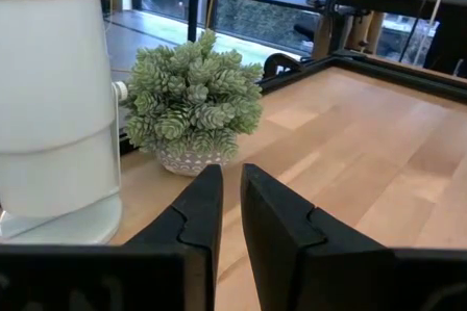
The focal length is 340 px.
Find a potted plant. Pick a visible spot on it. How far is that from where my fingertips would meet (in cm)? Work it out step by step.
Where the fingertips would meet: pixel (228, 186), depth ≈ 11.0 cm
Potted plant: pixel (195, 92), depth ≈ 29.4 cm
Forward = object depth - fingertip depth = 29.4 - 11.0 = 18.4 cm
Right of the fingertips ≈ -1.1 cm
Down from the fingertips ≈ -5.0 cm
Total distance = sqrt(forward^2 + right^2 + down^2) = sqrt(18.4^2 + (-1.1)^2 + (-5.0)^2) = 19.1 cm
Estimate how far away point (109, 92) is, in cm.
25.0
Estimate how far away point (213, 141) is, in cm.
30.8
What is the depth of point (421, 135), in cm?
49.1
